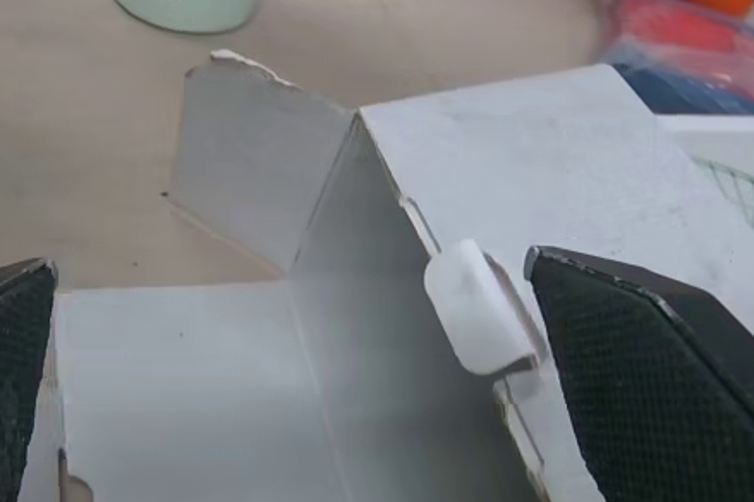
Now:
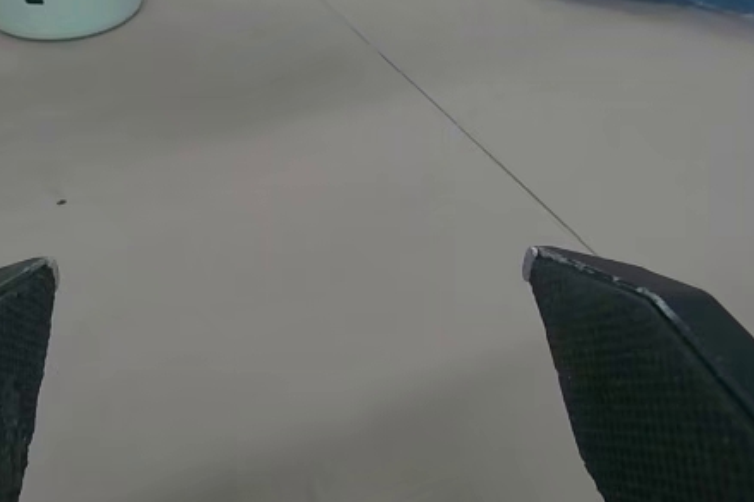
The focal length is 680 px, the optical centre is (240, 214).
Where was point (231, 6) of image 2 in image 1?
[329, 34]
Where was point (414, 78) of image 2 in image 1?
hidden
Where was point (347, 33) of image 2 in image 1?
[428, 89]
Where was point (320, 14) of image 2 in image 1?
[406, 63]
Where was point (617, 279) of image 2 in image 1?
on the gripper
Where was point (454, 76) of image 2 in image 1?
hidden
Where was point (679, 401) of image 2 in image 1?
on the gripper
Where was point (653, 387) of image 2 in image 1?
on the gripper
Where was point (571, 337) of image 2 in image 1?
on the gripper
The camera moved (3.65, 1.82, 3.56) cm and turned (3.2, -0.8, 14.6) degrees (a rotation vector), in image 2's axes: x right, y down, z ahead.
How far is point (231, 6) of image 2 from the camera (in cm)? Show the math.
In image 1: (329, 34)
Lens distortion: small
Without the rotation = (329, 34) rotated by (-3.2, 0.8, -14.6) degrees = (294, 56)
Parallax in x = 294 − 231 = 63 px
Pixels from centre = 294 − 240 = 54 px
Depth = (focal length × move right − pixels from centre × move ahead) / parallax = (680 × 3.65 − 54 × 3.56) / 63 = (2482 − 192.24) / 63 = 2289.76 / 63 = 36.3 cm
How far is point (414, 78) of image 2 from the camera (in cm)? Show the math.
In image 1: hidden, so can't triangulate
Depth ≈ 31.1 cm
